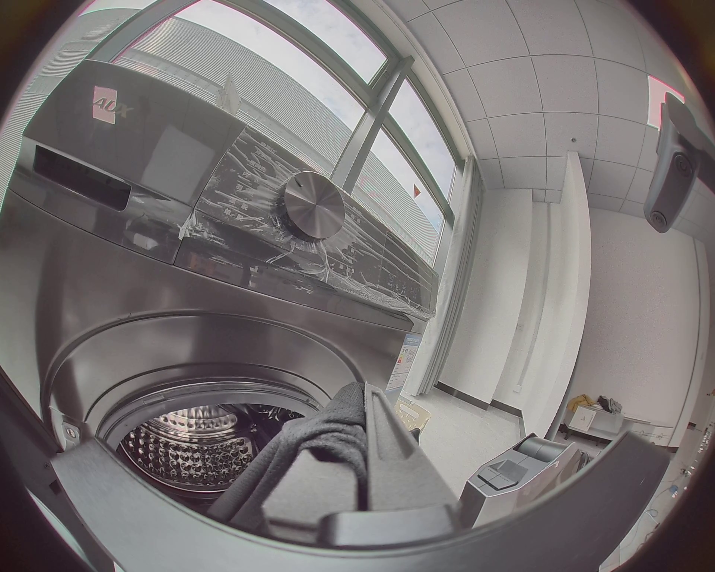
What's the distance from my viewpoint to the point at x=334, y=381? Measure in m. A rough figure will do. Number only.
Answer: 0.23
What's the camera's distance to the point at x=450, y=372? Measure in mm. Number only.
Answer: 2063
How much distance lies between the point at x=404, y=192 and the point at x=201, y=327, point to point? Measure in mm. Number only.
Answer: 1590
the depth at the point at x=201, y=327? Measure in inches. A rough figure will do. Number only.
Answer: 5
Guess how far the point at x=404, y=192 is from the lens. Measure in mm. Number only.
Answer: 1418
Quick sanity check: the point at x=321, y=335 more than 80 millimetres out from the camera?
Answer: yes
